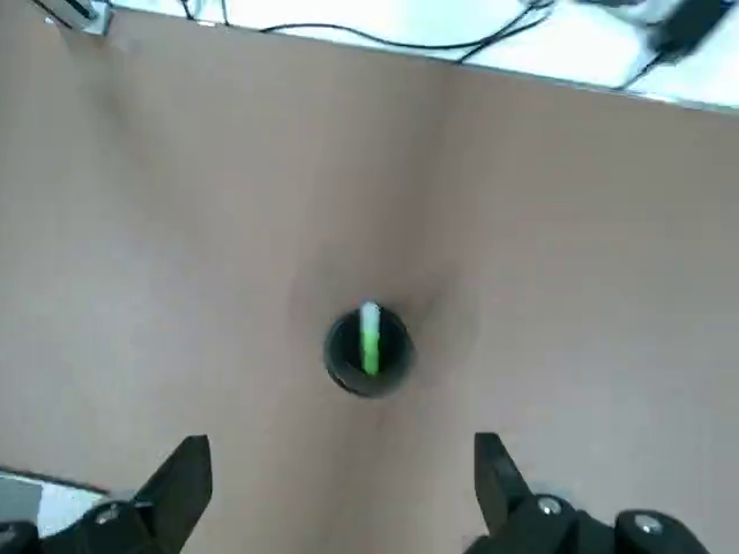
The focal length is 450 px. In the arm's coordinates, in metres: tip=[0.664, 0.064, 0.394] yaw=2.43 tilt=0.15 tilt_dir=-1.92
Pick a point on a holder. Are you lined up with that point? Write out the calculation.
Holder: at (394, 351)
Spot straight below the gripper: (382, 336)
Error right in the image ≈ 0.013 m
Error up in the image ≈ -0.017 m
Image right, in the arm's axes = (cos(yaw), sin(yaw)) = (cos(2.43), sin(2.43)) = (-0.757, 0.653)
Image up, in the arm's axes = (-sin(yaw), cos(yaw)) = (-0.653, -0.757)
Move = error right * image right + error up * image up = 0.013 * (-0.757, 0.653) + (-0.017) * (-0.653, -0.757) = (0.001, 0.021) m
Target = tip + move = (0.664, 0.064) + (0.001, 0.021) = (0.665, 0.085) m
Length of the move = sqrt(0.001^2 + 0.021^2) = 0.021 m
Lined up (within 0.02 m)? 0.021 >= 0.02, so no
